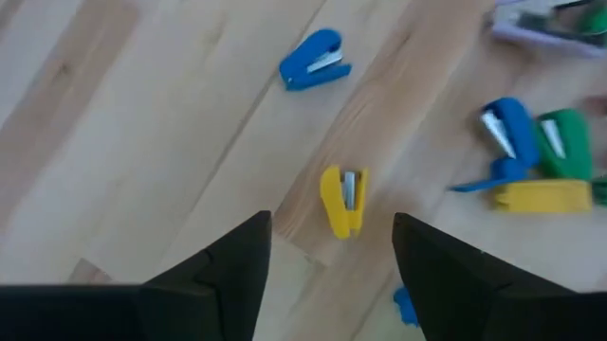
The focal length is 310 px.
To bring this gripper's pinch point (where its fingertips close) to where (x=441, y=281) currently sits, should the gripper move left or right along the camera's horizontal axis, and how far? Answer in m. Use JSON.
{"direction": "right", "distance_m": 0.023}

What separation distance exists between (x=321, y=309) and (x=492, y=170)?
0.127 meters

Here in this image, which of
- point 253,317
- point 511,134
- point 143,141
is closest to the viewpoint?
point 253,317

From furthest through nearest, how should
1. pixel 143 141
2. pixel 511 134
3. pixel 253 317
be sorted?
pixel 143 141
pixel 511 134
pixel 253 317

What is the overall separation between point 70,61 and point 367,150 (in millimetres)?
195

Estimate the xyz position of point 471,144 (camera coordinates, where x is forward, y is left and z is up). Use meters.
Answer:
(0.178, -0.098, 0.016)

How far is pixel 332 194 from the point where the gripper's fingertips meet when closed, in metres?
0.058

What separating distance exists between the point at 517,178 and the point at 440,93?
62mm

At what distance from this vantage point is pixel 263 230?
9.1cm

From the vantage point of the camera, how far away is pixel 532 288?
0.057m

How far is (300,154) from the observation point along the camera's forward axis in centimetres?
18.4

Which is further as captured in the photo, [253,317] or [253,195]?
[253,195]

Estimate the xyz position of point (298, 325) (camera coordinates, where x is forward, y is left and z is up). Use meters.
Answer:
(0.180, 0.003, -0.090)

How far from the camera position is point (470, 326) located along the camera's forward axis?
64mm

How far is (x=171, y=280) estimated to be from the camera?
61 millimetres

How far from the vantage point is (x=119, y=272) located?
0.187m

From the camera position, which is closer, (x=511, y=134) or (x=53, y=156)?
(x=511, y=134)

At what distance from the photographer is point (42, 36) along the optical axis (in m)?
0.196

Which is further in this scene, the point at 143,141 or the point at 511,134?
the point at 143,141

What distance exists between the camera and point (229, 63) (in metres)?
0.188

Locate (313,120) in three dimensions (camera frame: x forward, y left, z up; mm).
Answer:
(184, -6, 30)

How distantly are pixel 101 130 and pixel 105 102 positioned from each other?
0.058ft

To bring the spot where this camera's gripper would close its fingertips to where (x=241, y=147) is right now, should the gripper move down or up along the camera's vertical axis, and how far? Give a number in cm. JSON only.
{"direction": "up", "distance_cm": 3.3}

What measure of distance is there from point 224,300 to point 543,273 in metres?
0.192

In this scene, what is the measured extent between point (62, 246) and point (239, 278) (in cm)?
18.2

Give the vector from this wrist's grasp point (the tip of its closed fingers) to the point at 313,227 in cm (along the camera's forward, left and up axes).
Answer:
(7.3, 0.5, -1.5)

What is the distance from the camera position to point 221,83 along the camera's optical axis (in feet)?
0.617
